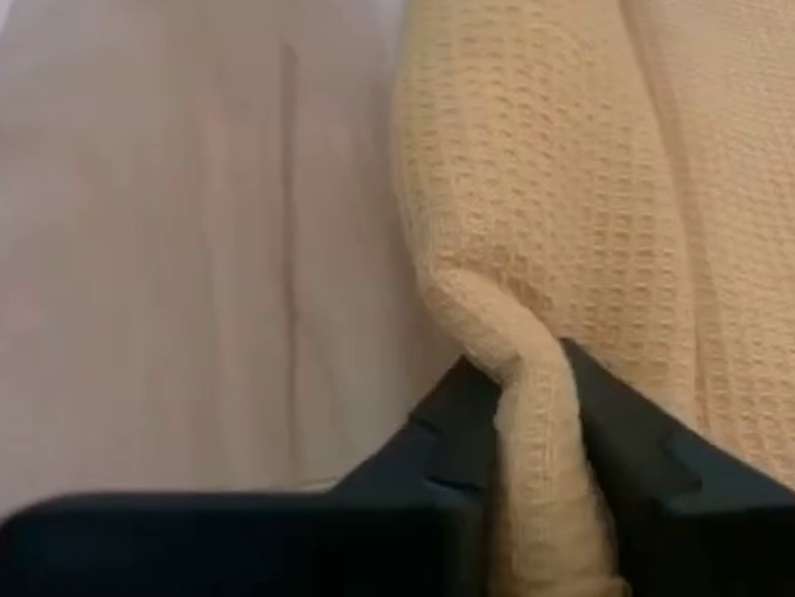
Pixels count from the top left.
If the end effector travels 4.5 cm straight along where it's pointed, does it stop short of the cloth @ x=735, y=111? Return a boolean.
True
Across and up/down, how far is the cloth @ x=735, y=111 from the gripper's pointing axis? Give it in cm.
right: 6.0, then up: 3.5
